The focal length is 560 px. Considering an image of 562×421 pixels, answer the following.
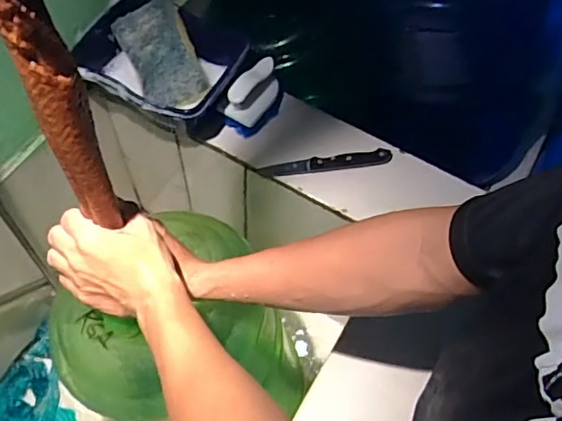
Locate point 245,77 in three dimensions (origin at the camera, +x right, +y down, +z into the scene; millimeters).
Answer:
(-47, -176, 742)

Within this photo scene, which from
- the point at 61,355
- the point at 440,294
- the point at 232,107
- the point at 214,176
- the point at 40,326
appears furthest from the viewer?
the point at 214,176

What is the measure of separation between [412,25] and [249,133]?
251 mm

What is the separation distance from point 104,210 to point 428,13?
44.5 centimetres

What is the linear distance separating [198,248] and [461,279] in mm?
301

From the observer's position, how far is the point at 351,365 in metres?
0.629

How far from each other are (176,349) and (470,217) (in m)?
0.240

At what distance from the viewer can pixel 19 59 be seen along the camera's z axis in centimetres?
34.3

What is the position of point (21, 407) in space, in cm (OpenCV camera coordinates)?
(-42.6, 32.2, 91.5)

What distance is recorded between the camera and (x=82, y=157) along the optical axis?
423 millimetres

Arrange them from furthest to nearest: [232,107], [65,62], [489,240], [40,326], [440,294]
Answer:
[40,326]
[232,107]
[440,294]
[489,240]
[65,62]

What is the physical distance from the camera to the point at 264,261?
20.88 inches

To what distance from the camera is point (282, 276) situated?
0.511 meters

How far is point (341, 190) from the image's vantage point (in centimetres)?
76.1

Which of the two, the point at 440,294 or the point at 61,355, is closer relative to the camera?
the point at 440,294

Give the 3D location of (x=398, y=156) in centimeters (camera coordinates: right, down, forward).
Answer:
(16.1, -7.4, 76.7)

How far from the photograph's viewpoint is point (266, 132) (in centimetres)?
77.1

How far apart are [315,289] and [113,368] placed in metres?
0.237

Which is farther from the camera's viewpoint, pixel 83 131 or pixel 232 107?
pixel 232 107

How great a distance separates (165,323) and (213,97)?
0.363 meters

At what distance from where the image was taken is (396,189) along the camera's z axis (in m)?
0.770

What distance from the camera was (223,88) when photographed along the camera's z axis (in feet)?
2.361

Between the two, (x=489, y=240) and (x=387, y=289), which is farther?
(x=387, y=289)
